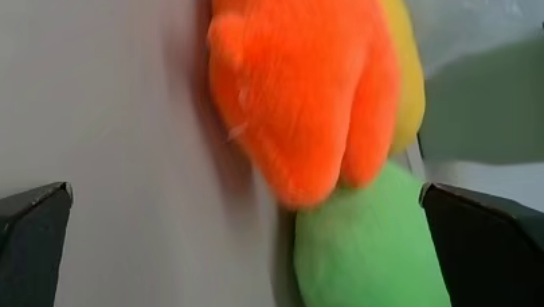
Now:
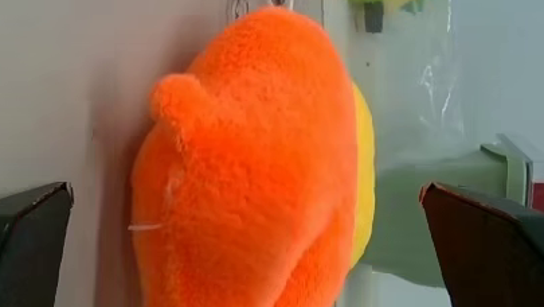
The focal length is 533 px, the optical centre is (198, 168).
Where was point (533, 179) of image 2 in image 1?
out of view
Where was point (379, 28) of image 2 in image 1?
out of view
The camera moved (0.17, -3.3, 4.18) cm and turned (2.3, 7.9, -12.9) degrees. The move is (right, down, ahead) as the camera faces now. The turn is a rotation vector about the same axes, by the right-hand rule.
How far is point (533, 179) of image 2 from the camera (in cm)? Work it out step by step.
In image 1: out of view, so can't triangulate
Depth ≈ 43.7 cm
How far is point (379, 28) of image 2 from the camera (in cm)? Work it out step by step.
In image 1: out of view, so can't triangulate
Depth ≈ 46.8 cm
